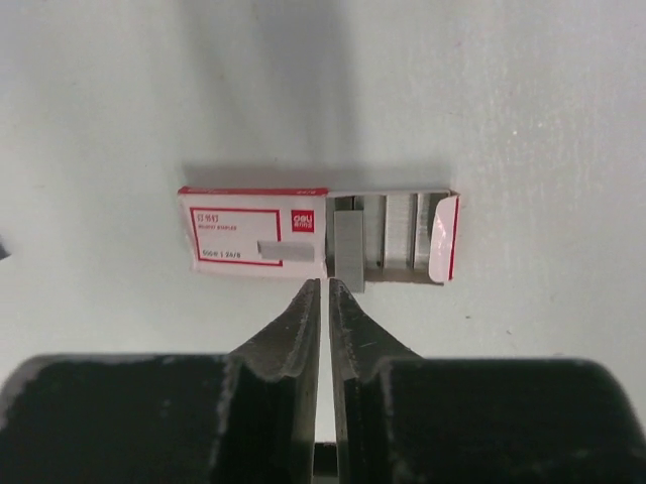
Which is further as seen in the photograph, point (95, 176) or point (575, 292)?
point (95, 176)

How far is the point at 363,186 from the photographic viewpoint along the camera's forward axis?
0.550 feet

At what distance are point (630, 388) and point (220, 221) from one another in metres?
0.20

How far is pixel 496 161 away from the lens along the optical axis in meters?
0.15

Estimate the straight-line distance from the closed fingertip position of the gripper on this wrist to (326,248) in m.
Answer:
0.03

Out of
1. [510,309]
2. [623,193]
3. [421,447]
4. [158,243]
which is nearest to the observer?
[421,447]

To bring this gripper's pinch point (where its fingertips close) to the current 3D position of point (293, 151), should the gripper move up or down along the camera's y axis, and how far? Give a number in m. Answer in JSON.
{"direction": "up", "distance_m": 0.057}

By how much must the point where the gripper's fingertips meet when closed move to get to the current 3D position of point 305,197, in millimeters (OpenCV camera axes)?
(-8, -37, 16)

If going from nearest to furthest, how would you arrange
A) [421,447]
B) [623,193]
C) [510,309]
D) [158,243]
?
1. [421,447]
2. [623,193]
3. [510,309]
4. [158,243]

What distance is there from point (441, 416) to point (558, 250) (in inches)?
6.11

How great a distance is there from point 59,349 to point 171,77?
0.18 metres

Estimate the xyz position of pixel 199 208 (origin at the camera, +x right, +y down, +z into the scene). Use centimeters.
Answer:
(-5.7, -1.6, 17.7)

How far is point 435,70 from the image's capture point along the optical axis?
14.7 centimetres

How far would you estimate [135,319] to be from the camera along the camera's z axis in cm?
22.0

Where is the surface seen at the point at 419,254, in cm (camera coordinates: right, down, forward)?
(4.0, 0.4, 17.2)

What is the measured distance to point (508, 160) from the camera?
0.500 ft

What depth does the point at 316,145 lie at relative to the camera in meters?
0.17

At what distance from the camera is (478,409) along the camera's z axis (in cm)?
3.1

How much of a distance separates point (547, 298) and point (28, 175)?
0.26 m

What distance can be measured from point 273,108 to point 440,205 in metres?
0.08

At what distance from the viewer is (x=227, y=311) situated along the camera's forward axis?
205 mm

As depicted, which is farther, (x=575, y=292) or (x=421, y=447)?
(x=575, y=292)

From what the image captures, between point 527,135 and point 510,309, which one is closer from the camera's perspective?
point 527,135

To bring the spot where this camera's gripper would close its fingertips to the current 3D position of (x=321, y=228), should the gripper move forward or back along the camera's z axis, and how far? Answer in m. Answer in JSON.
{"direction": "forward", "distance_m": 0.020}

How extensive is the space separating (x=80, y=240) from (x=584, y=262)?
242 millimetres

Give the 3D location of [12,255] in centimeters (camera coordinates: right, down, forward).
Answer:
(-17.9, 0.6, 22.2)

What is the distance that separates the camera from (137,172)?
0.19 meters
